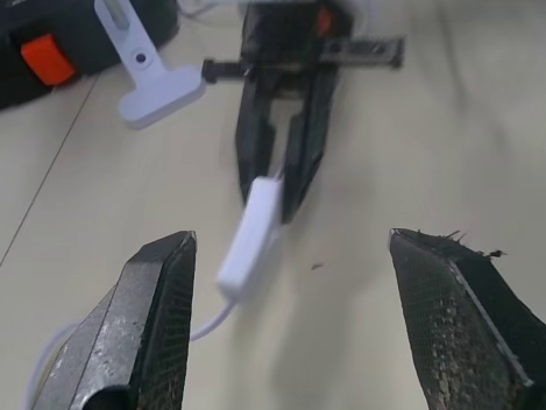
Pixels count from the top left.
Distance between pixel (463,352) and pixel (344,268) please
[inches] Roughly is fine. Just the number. 7
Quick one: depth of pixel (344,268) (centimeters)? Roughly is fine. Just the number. 25
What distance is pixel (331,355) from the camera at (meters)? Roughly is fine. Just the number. 0.23
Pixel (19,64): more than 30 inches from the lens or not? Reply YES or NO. NO
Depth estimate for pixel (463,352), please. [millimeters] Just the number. 70
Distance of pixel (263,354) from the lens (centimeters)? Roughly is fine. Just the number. 24
